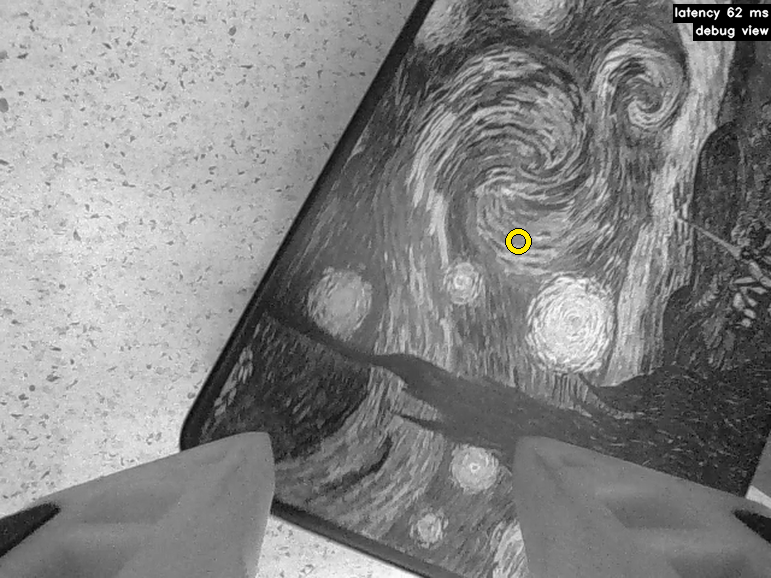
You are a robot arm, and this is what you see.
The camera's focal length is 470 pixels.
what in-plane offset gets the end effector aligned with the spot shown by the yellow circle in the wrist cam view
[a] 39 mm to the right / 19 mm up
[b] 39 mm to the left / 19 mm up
a
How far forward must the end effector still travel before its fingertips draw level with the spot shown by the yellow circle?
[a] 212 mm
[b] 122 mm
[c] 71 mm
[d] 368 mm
c
